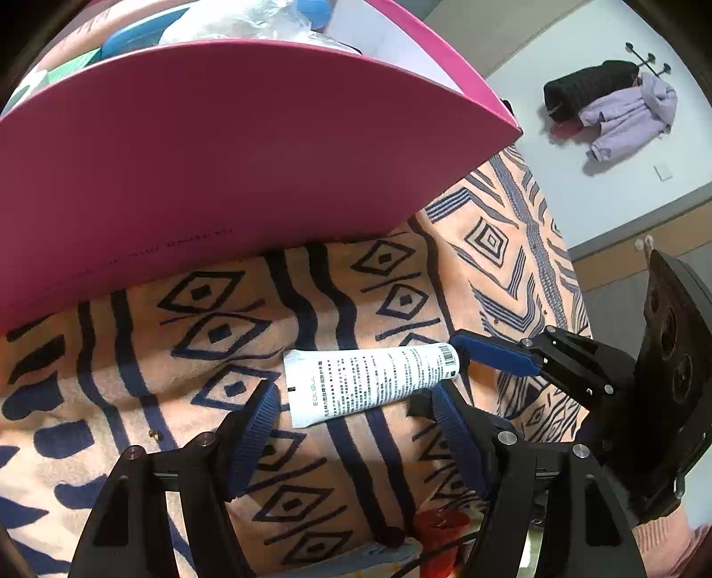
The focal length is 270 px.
(1) So how far away from us is the surface at (522,351) in this picture?
[1] 0.283 meters
[2] 0.067 meters
[3] 0.137 meters
[4] 0.584 meters
Solution: [3]
(2) Straight-line distance, the surface at (522,351) to the surface at (526,224)?
[1] 0.124 meters
[2] 0.227 meters
Solution: [2]
(3) What's the range from the camera to the surface at (135,386)?
[1] 0.128 meters
[2] 0.078 meters
Solution: [2]
(4) Has the surface at (522,212) got more than 0.5 meters of space between it and the camera?
[1] No
[2] Yes
Solution: [1]
